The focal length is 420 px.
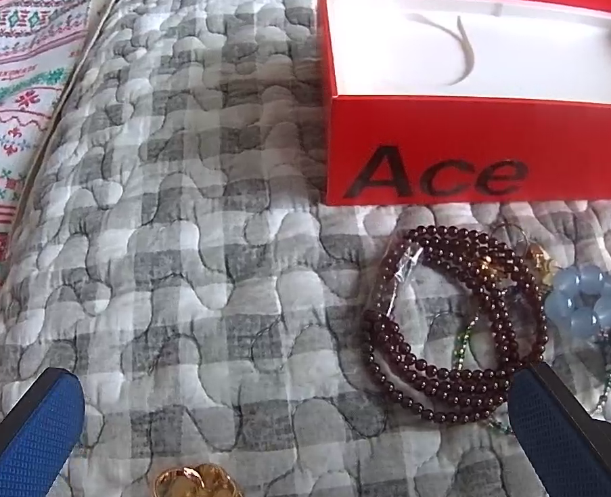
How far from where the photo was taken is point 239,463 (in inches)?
5.67

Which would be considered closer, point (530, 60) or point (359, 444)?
point (359, 444)

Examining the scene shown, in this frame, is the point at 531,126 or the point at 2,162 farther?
the point at 2,162

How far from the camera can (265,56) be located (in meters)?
0.245

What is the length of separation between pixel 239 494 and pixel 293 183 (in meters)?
0.123

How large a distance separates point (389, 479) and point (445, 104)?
0.393 ft

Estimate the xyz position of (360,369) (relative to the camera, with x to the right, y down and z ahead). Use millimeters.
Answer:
(18, 40, 161)

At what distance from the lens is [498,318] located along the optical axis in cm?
16.9

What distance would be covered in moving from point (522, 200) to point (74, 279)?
0.188 m

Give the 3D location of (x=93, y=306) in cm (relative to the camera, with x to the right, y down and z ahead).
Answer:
(-8.0, 2.3, 17.6)

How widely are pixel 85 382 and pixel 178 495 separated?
5.9cm

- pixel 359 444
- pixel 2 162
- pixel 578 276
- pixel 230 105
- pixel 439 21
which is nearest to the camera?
pixel 359 444

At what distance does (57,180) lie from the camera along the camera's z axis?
0.717ft

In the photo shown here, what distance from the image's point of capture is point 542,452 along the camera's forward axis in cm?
8.8

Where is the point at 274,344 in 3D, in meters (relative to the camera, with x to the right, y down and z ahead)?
(-0.010, 0.032, 0.167)

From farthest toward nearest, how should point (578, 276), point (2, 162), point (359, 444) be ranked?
point (2, 162) → point (578, 276) → point (359, 444)

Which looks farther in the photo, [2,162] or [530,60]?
[2,162]

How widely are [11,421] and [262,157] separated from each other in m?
0.153

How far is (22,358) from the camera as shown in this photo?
0.549ft

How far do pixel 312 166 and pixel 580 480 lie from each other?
0.535 feet

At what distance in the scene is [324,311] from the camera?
17.3 centimetres

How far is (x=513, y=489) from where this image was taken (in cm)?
13.9

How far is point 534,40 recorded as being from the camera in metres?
0.200
